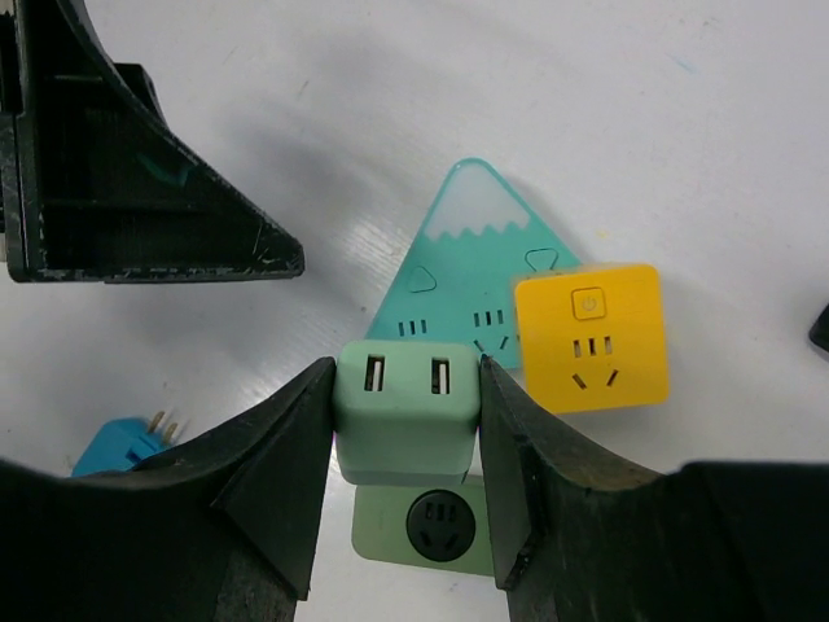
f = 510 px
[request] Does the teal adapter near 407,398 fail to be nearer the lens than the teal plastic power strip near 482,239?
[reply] no
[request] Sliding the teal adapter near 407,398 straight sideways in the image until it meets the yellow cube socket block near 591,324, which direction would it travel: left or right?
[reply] right
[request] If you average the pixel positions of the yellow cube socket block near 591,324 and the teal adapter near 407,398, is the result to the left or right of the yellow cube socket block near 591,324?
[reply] left
